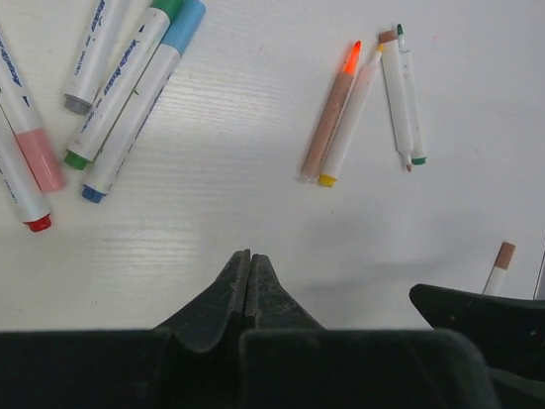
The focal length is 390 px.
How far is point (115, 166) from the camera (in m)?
0.203
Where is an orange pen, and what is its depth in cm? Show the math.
Position in the image: (326, 129)
Edges: (308, 181), (358, 41)
Size in the image = sqrt((358 - 308)^2 + (181 - 41)^2) = 149 px
True size: about 10.4 cm
Depth = focal length * true size / size in the image = 390 * 10.4 / 149 = 27.2 cm
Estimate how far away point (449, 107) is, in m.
0.342
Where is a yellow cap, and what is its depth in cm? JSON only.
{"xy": [326, 179], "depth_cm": 28.1}
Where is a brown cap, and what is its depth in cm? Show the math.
Position in the image: (504, 257)
Edges: (500, 267), (509, 244)
Size in the image = sqrt((509 - 500)^2 + (267 - 244)^2) = 25 px
True size: about 2.9 cm
Depth = focal length * true size / size in the image = 390 * 2.9 / 25 = 45.2 cm
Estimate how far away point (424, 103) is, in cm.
32.5
